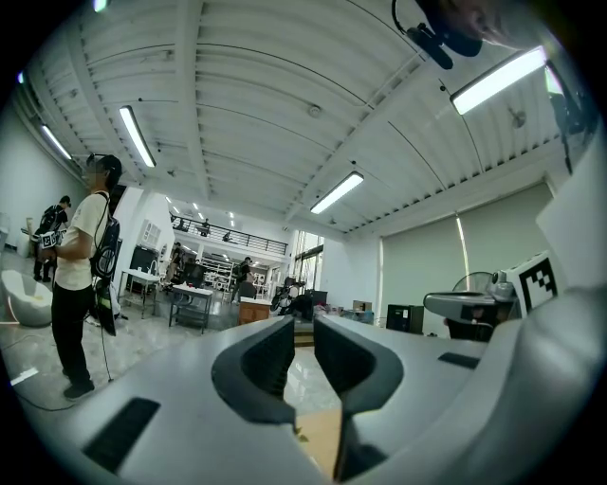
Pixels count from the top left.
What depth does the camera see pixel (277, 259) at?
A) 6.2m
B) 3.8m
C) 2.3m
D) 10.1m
A)

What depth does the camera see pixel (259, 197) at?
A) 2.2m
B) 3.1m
B)

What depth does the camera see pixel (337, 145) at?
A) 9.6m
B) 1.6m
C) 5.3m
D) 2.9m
B)

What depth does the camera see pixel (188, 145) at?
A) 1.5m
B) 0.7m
A)

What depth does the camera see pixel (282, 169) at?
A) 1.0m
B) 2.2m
B)

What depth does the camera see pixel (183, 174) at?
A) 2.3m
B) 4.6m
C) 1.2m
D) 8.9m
A)

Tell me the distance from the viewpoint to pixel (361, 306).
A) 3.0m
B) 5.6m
A)

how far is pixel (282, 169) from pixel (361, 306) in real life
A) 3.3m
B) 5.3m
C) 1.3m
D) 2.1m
A)

